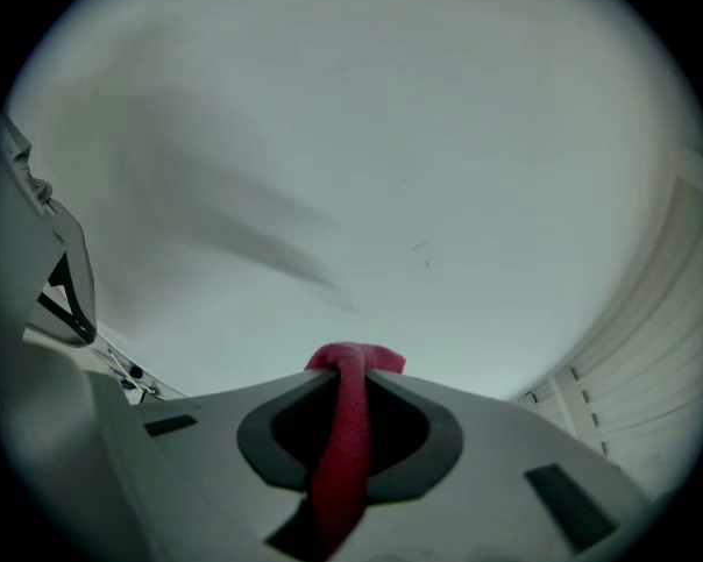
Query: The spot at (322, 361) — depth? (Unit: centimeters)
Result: The camera is separated from the spot at (322, 361) by 10.8 centimeters.
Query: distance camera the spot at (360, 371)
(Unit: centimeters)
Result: The spot at (360, 371) is at a depth of 9.6 centimeters.
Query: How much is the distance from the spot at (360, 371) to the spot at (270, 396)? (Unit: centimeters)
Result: From the spot at (360, 371) to the spot at (270, 396) it is 5.1 centimeters.
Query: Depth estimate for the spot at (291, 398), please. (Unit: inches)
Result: In camera coordinates, the spot at (291, 398) has a depth of 2.6 inches.
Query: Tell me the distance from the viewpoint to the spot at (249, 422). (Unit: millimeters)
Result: In camera coordinates, the spot at (249, 422) has a depth of 47 millimeters.
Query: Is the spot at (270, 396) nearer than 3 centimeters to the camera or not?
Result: no
